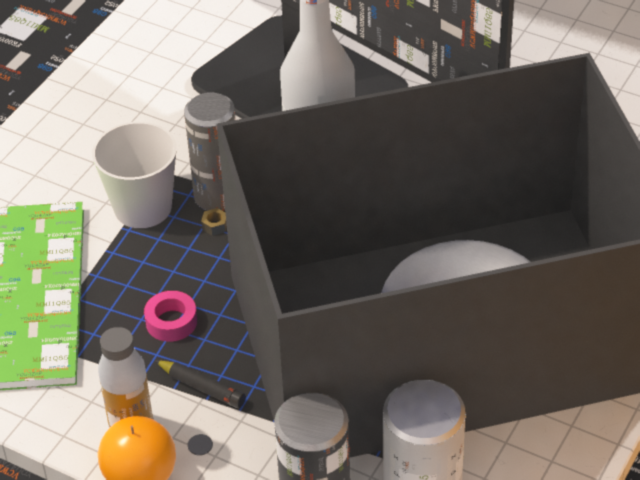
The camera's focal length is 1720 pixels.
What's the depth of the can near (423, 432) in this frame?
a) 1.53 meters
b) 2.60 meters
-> a
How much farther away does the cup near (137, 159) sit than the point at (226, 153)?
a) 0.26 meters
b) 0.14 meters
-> a
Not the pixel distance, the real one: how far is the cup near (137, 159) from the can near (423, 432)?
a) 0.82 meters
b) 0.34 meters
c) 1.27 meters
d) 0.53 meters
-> d
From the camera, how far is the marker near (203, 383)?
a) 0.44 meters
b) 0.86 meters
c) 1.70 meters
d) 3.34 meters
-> c
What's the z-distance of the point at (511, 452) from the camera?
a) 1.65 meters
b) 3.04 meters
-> a
